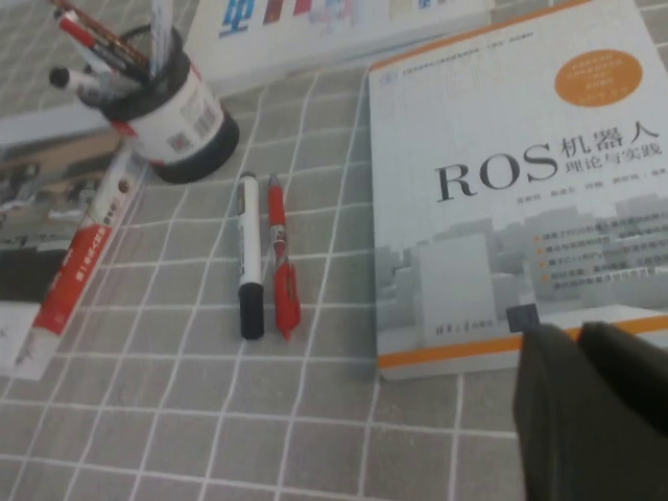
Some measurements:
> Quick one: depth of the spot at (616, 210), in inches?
13.4 inches
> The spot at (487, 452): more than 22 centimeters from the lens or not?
Yes
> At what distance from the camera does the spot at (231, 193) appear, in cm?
49.9 centimeters
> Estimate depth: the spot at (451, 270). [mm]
359 millimeters
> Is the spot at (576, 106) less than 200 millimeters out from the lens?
No
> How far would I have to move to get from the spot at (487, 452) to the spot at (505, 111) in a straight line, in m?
0.215 meters
